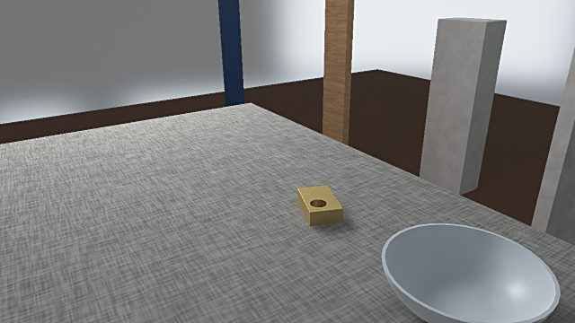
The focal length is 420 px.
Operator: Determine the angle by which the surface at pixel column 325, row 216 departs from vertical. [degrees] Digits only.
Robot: 0
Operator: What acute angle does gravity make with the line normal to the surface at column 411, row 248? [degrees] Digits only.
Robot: 58
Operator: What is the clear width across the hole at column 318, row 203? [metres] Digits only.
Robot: 0.020
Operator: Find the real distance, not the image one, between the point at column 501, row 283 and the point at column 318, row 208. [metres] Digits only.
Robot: 0.204
